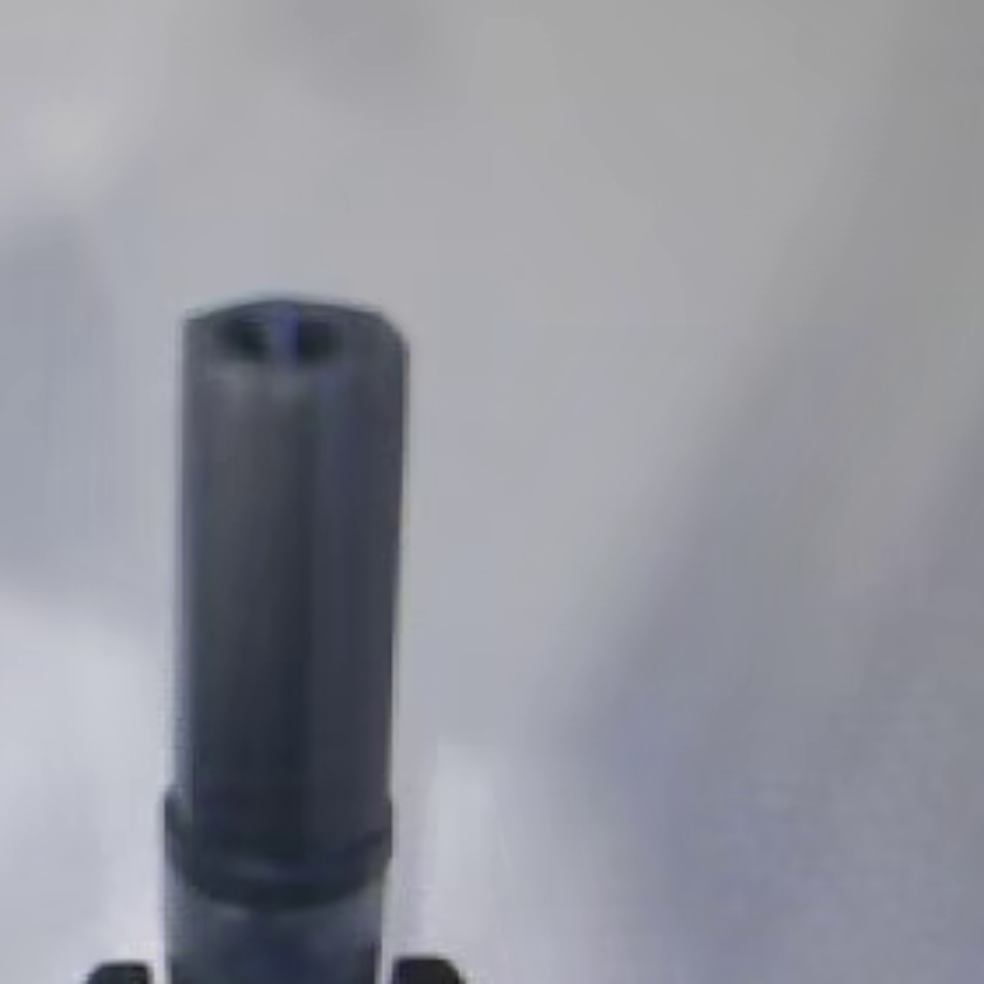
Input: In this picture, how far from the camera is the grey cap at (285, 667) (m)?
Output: About 0.092 meters
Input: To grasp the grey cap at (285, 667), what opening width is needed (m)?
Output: About 0.012 meters
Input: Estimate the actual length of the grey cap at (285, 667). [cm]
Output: About 3.4 centimeters
